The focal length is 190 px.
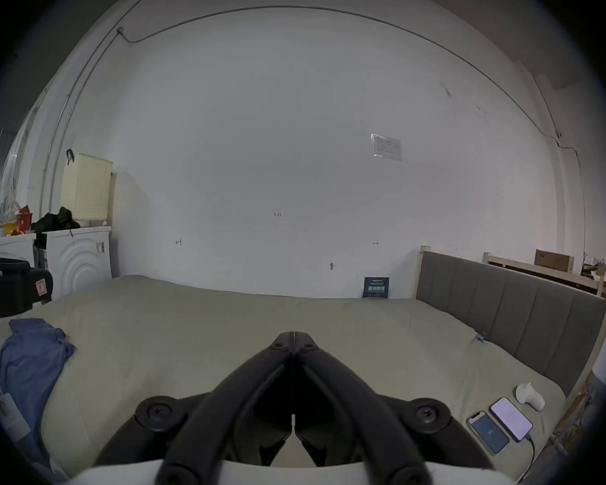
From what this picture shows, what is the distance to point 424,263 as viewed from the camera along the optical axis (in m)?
1.059

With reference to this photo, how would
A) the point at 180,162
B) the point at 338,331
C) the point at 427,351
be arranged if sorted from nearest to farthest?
the point at 427,351 → the point at 338,331 → the point at 180,162

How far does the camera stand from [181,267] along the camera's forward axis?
1080 millimetres

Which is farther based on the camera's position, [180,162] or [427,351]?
[180,162]

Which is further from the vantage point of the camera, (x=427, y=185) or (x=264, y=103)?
(x=427, y=185)

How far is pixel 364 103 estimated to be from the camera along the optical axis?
1.078m

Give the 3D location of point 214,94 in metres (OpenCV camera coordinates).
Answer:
(-0.606, -1.042, 1.010)

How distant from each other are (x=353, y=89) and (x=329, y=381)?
5.089 ft

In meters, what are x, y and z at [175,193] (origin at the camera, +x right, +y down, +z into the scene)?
(-0.814, -0.324, 1.048)

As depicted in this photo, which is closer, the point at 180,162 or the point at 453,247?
the point at 180,162

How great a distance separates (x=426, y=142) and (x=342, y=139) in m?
0.672

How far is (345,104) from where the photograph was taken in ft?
3.518

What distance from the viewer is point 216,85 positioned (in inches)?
39.49

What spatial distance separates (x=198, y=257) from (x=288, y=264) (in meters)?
0.562

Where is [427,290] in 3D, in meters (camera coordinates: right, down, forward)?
(0.735, 0.278, 0.970)

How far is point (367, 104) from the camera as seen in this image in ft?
3.544

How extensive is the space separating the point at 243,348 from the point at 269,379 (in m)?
0.570

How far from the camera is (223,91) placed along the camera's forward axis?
1.012 m

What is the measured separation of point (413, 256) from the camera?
3.836ft

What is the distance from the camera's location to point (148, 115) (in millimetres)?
976

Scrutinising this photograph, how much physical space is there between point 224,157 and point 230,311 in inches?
34.91

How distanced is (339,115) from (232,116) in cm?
69.0

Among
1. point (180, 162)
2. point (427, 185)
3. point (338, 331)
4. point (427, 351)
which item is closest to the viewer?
point (427, 351)
